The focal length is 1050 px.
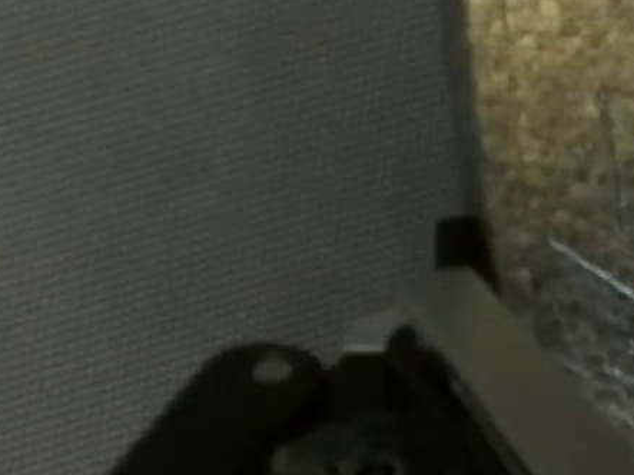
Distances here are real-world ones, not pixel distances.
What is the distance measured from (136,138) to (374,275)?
0.045m

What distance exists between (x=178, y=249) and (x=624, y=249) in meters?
0.075

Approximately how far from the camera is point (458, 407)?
0.354 feet

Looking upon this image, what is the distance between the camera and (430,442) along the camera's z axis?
0.113 meters

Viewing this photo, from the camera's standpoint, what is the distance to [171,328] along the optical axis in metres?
0.182

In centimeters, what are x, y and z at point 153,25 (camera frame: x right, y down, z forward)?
(-2.6, -3.5, 17.3)

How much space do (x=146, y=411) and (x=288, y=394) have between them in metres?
0.078

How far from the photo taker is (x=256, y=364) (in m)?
0.117

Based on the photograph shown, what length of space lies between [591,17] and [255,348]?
0.067 m

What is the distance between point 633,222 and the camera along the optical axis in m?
0.145

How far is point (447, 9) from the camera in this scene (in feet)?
0.516

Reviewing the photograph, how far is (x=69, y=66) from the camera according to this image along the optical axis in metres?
0.176

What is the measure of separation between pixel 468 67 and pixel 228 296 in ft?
0.194

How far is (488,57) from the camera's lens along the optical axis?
0.144 meters

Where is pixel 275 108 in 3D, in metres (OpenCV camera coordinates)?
(-0.007, -0.021, 0.173)

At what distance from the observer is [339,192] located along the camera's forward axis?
17.5 cm

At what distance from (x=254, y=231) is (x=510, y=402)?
8.2 centimetres

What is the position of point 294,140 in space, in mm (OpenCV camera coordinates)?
(-4, -16, 174)
